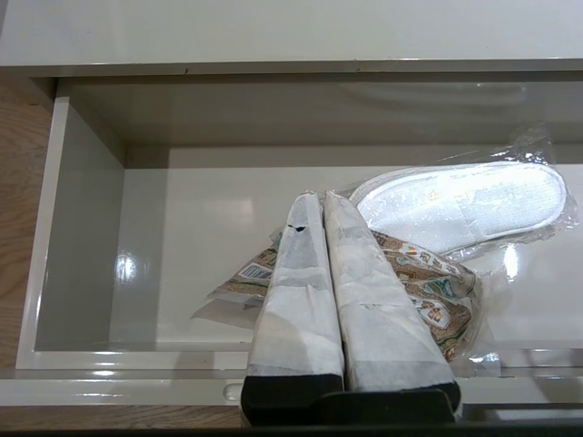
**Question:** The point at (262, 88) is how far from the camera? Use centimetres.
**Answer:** 39.9 centimetres

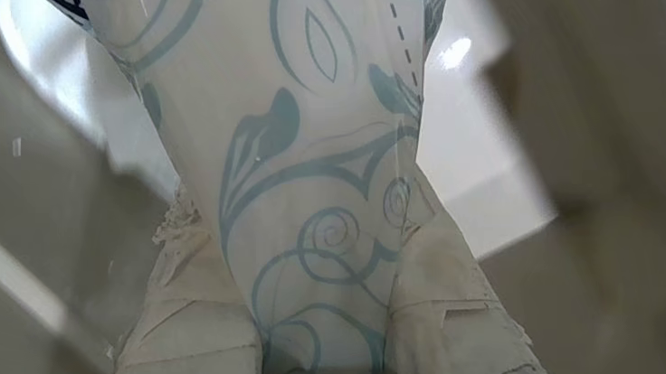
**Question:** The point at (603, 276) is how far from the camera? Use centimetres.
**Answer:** 38.7 centimetres

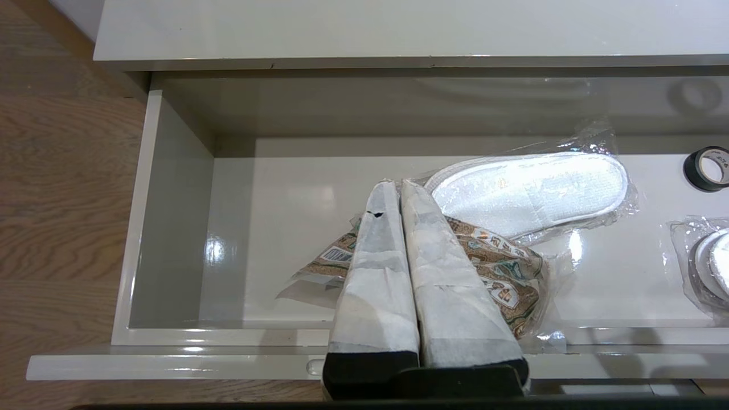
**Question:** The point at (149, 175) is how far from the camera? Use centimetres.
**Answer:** 37.6 centimetres

